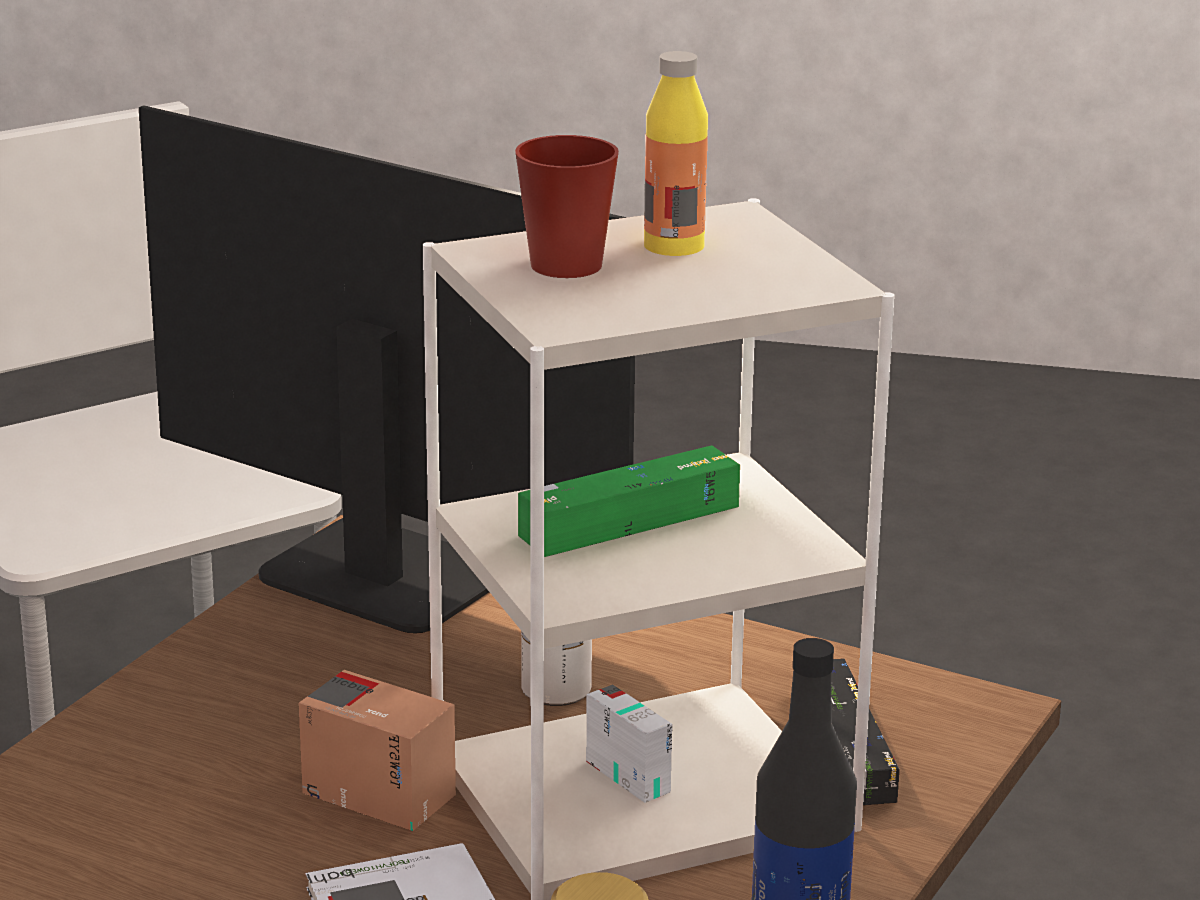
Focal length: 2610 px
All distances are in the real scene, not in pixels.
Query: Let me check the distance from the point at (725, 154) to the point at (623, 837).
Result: 2.66 m
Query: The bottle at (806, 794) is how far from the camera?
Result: 1.95 m
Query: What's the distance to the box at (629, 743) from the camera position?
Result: 2.25 m
